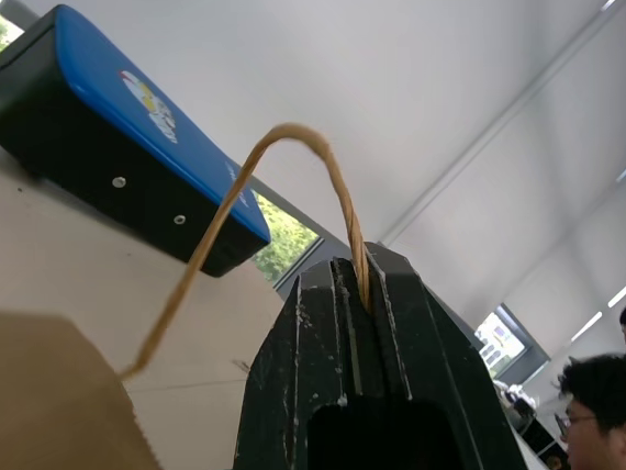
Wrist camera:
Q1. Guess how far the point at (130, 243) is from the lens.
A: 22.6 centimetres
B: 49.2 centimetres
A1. B: 49.2 centimetres

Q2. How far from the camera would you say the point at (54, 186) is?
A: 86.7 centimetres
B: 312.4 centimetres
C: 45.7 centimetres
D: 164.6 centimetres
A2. C: 45.7 centimetres

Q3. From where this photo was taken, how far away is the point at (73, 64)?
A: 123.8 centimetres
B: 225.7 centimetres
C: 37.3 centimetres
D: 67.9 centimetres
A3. C: 37.3 centimetres

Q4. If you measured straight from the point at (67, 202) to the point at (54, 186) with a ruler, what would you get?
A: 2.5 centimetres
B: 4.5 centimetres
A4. A: 2.5 centimetres

